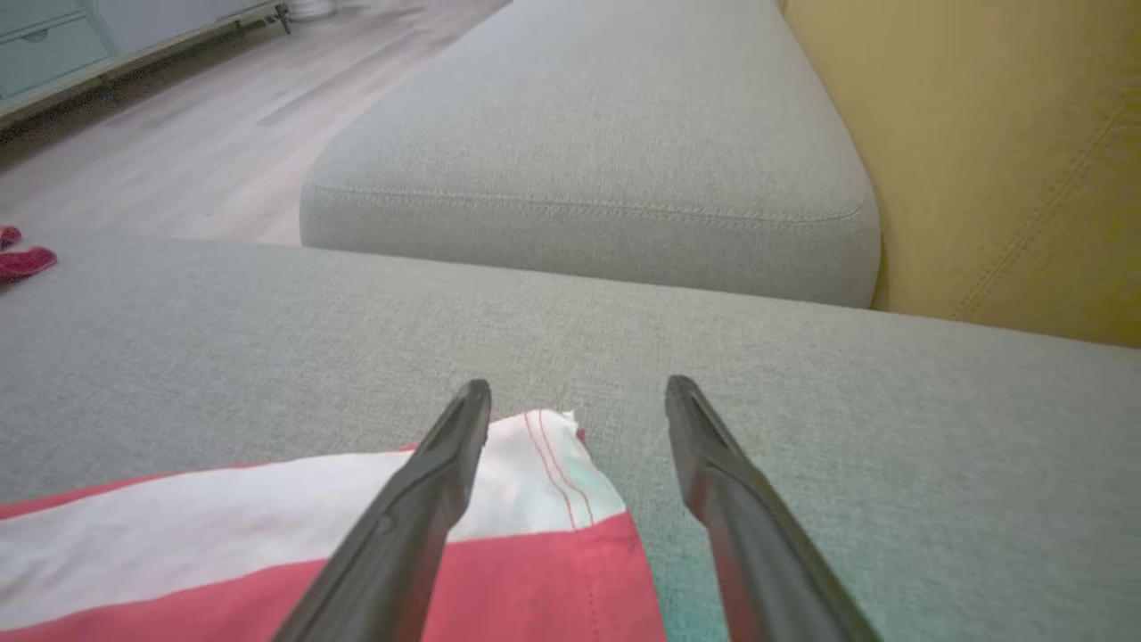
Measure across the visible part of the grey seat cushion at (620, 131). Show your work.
Actual size ≈ 49.4 cm
Opposite edges: (375, 105), (861, 158)
Size in pixels = sqrt((861 - 375)^2 + (158 - 105)^2) = 489 px
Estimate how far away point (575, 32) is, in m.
0.587
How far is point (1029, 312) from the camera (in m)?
0.287
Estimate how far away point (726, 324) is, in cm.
21.0
